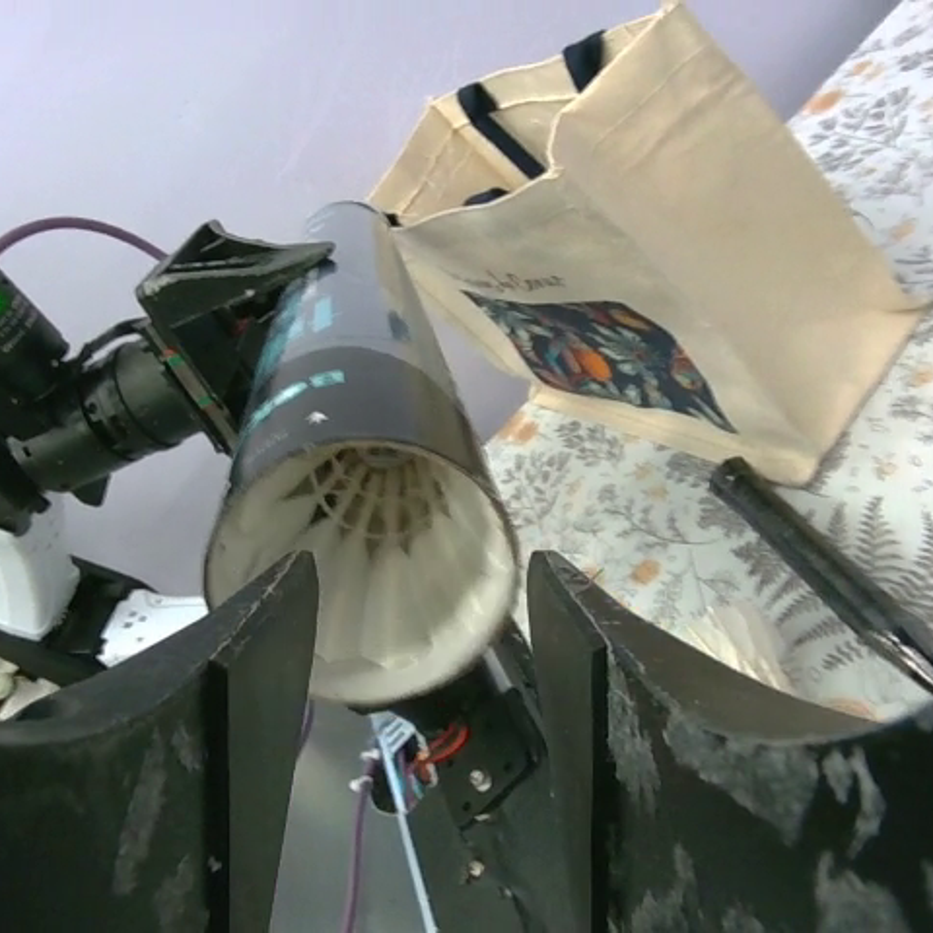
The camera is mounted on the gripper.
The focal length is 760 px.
1. Measure the sideways offset of the white shuttlecock at (411, 545) from the jaws. Measure in metres. Answer in a sentence.
For the fingers to line up with the white shuttlecock at (411, 545), the hand should shift 0.002 m to the left.
2. How far forward of the tool tip is the white shuttlecock at (411, 545), along the tool axis in metres? Answer in a sentence.
Moving straight along its axis, the tool tip reaches the level of the white shuttlecock at (411, 545) after 0.031 m.
